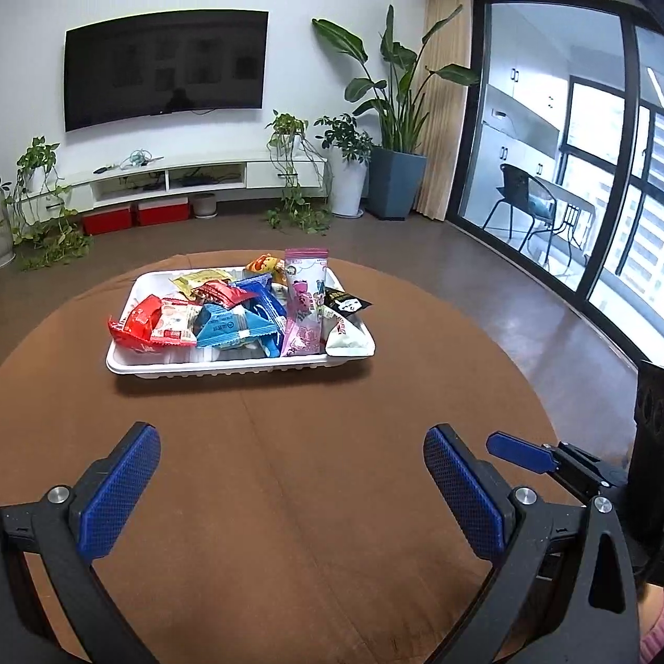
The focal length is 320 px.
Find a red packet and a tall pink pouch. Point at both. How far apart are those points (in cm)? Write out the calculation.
Red packet: at (140, 327), depth ≈ 38.1 cm
Tall pink pouch: at (304, 308), depth ≈ 39.6 cm
Offset in the image plane ≈ 21.3 cm
Depth offset = 39.6 - 38.1 = 1.5 cm
Distance = √(offset in the image plane² + depth offset²) = √(21.3² + 1.5²) = 21.4 cm
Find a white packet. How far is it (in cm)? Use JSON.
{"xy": [346, 340], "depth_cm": 38.8}
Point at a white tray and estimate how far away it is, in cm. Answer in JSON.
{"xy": [244, 368], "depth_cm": 40.8}
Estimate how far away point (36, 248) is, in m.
1.659
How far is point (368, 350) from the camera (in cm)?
39.4
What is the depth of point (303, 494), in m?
0.297
